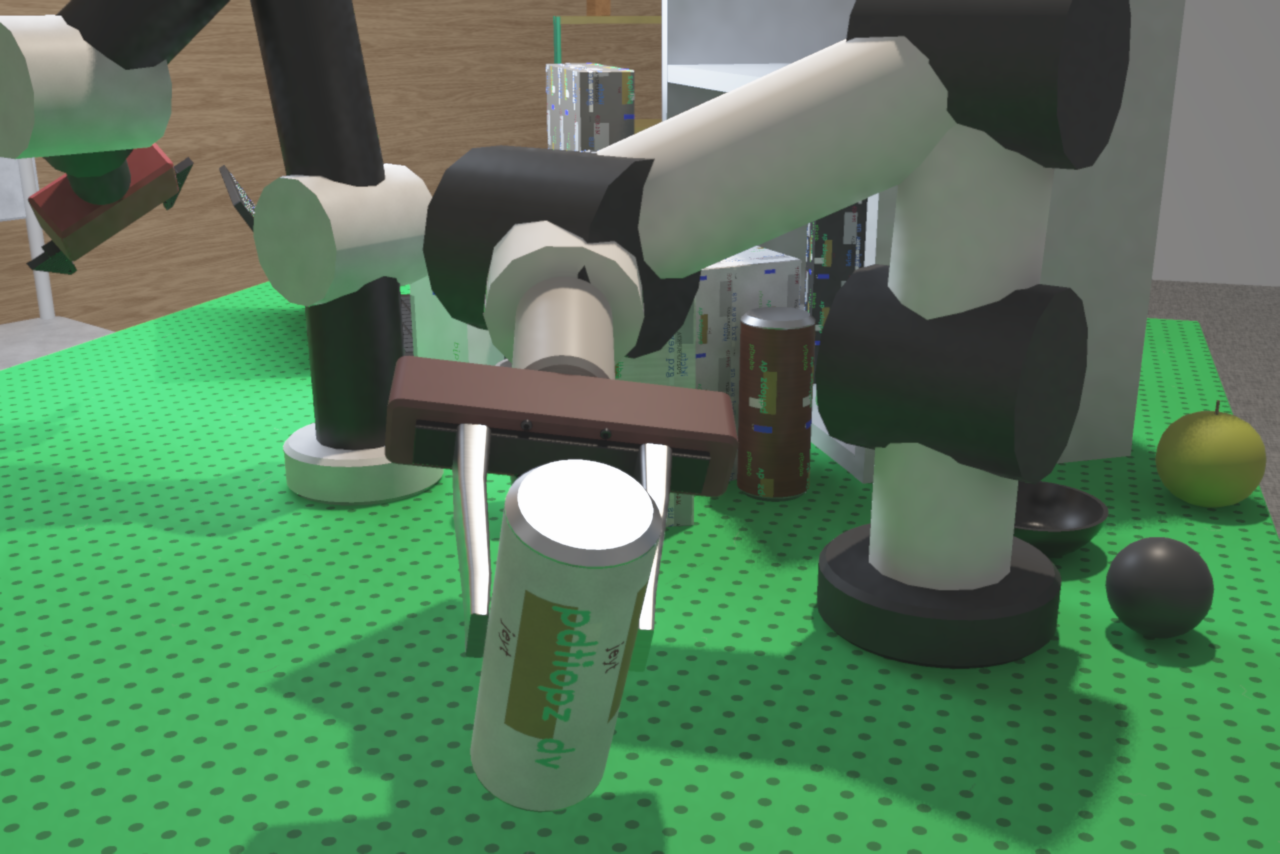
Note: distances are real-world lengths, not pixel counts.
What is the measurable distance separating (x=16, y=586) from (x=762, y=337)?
50.7cm

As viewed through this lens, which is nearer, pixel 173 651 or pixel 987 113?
pixel 987 113

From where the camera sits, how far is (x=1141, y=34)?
0.92m

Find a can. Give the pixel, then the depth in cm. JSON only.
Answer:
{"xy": [775, 403], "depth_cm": 90.3}

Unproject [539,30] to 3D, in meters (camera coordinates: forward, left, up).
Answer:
(4.164, 0.326, 1.285)

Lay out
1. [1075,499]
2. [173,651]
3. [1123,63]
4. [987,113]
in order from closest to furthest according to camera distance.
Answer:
[987,113] < [1123,63] < [173,651] < [1075,499]

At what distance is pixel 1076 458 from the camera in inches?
39.80

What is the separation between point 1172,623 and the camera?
2.301 ft

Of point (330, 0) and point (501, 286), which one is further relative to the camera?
point (330, 0)

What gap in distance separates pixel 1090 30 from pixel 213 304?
1.20 m

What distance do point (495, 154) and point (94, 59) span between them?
0.31 m

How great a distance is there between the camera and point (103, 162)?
89.9cm

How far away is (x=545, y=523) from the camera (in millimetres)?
415

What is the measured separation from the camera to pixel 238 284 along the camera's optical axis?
3488 mm

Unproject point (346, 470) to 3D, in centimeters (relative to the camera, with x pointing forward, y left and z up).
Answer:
(91.4, 20.9, -3.1)

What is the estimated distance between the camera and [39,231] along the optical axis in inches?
101.37

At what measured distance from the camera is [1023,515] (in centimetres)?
87.8

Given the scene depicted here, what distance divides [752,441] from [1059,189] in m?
0.29
